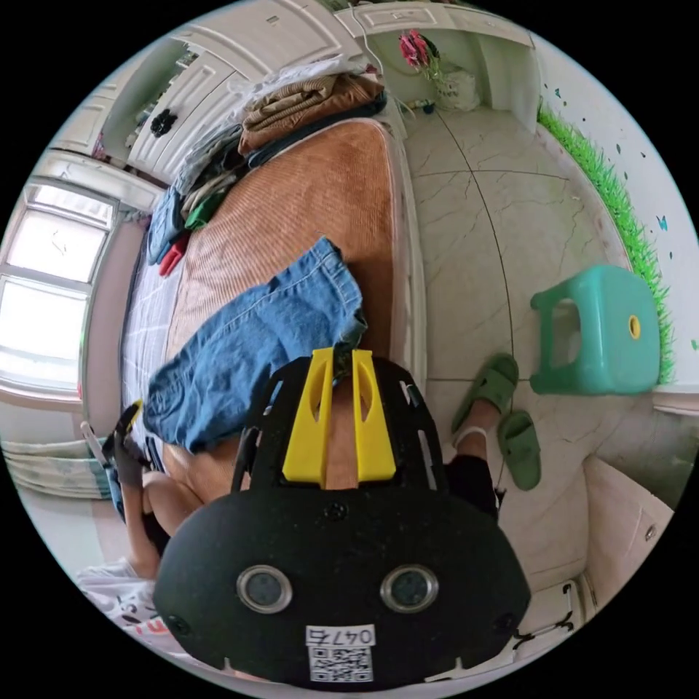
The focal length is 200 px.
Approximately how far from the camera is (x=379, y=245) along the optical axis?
23.0 cm

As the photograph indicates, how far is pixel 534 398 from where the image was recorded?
0.53m

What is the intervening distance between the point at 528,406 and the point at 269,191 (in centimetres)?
98.0

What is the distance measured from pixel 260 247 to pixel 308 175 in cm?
17.7

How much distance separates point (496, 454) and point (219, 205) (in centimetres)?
123.5

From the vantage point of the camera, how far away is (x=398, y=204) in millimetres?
234

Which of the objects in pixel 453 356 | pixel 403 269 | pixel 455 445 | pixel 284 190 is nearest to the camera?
pixel 403 269

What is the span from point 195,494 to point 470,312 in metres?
1.02

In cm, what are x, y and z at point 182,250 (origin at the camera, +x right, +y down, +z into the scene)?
(-61.9, -38.0, 53.2)

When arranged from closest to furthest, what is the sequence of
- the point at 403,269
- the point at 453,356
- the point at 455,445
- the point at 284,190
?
the point at 403,269
the point at 284,190
the point at 455,445
the point at 453,356

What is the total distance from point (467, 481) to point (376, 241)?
471 mm

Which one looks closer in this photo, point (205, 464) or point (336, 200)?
point (336, 200)

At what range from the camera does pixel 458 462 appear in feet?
1.35

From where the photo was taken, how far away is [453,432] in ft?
2.02

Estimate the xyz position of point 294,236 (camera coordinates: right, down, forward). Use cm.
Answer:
(-9.4, -19.3, 29.2)

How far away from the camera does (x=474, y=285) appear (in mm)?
641

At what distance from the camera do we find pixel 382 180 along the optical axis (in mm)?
244

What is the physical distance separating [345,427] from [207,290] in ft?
1.50

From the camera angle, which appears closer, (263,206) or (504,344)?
(263,206)

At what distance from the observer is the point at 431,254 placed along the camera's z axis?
0.71 m

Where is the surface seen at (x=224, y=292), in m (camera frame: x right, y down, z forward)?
(-0.264, -0.130, 0.363)

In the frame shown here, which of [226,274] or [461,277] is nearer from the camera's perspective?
[226,274]

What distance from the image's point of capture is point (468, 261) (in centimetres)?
65.1
